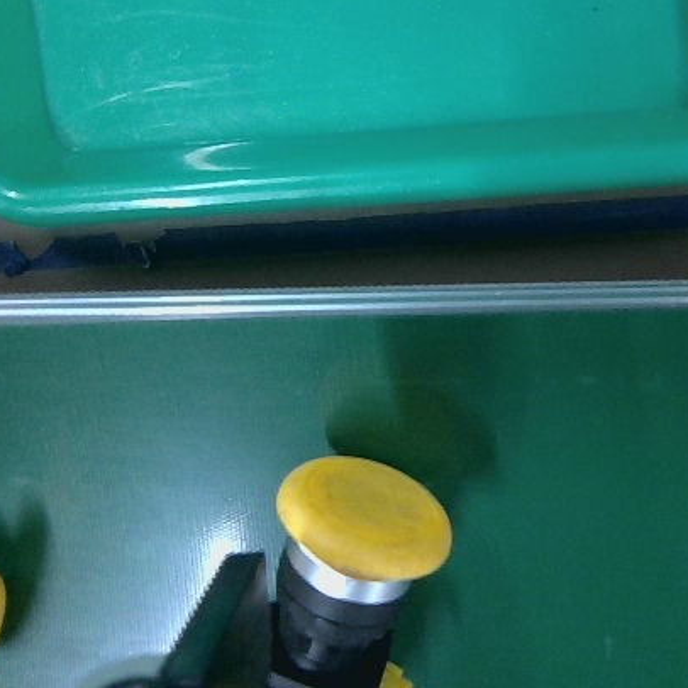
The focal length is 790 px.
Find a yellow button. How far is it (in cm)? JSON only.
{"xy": [360, 514], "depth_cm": 17.1}
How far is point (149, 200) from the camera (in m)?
0.223
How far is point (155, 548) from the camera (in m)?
0.194
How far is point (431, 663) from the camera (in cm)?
19.3
